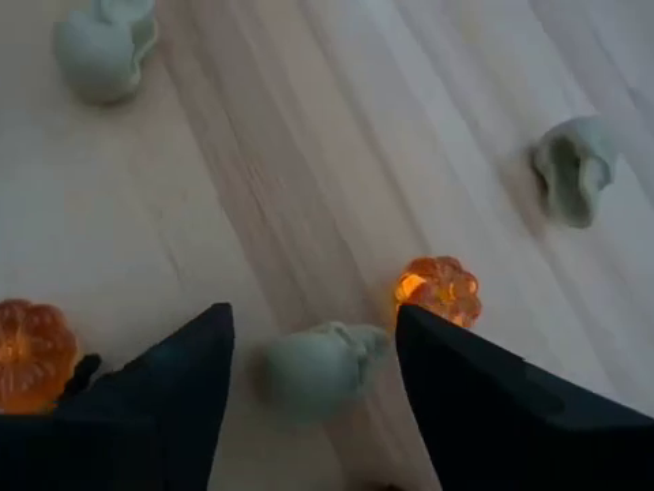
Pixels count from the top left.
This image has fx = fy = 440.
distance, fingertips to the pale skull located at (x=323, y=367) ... 18 millimeters
